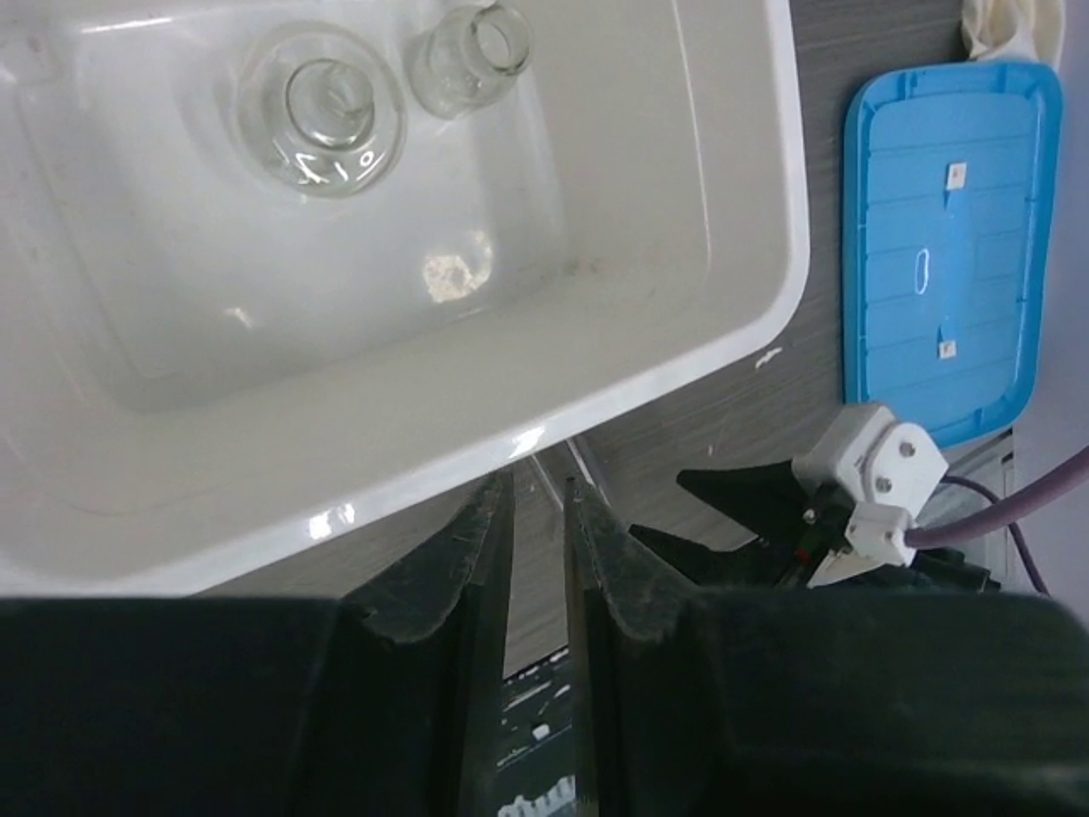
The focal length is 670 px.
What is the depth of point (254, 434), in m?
0.30
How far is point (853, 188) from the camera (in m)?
0.54
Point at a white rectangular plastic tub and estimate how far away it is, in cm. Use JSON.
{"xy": [637, 174], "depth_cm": 37.3}
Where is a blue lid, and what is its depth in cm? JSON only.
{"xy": [950, 145], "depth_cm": 57.2}
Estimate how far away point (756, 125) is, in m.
0.30
